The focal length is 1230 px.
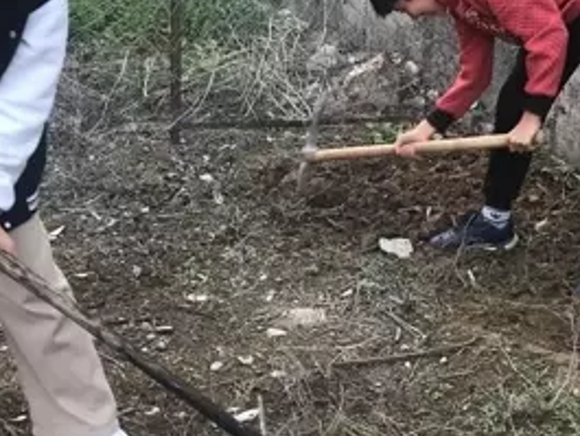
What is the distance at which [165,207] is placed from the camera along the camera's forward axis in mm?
4446

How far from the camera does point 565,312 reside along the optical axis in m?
3.60

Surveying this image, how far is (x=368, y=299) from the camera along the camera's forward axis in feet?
12.3

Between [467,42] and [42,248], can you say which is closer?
[42,248]

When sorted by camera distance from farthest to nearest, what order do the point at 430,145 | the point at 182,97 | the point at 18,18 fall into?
the point at 182,97, the point at 430,145, the point at 18,18

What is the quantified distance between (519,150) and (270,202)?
3.60 ft

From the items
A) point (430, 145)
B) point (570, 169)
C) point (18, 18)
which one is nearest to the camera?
point (18, 18)

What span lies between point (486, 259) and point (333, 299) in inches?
22.4

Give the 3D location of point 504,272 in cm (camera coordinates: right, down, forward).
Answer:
(68, 17, 389)

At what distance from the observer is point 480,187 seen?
450 cm

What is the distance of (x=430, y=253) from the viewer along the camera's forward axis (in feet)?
13.2

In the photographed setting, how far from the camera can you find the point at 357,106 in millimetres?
5314

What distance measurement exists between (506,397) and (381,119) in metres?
1.91

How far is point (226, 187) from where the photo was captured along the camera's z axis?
15.1 feet

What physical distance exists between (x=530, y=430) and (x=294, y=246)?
134cm

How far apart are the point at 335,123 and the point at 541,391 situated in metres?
1.94

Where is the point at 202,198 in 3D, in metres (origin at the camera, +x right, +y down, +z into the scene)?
(-0.32, -0.07, 4.52)

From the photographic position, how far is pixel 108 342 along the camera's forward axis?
228 centimetres

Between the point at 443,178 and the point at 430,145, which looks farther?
the point at 443,178

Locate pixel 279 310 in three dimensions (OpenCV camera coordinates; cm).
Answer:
(-3, 28, 370)

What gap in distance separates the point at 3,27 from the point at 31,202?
0.37m

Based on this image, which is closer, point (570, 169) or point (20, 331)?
point (20, 331)

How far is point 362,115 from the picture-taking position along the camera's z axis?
5226 millimetres
